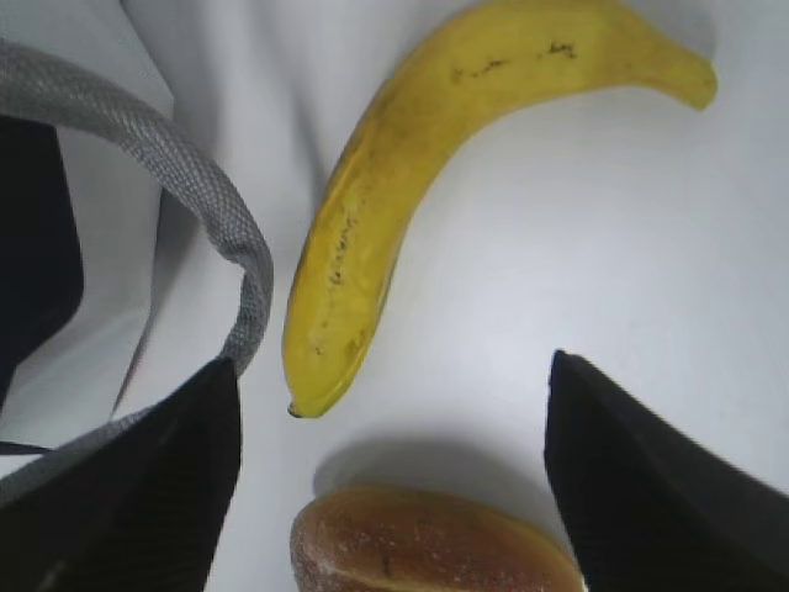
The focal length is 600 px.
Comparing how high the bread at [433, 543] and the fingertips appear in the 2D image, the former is lower.
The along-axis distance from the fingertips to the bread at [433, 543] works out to 6.3 cm.
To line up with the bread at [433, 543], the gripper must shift right.
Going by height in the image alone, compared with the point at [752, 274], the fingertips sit lower.
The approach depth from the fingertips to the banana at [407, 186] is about 10.2 cm.
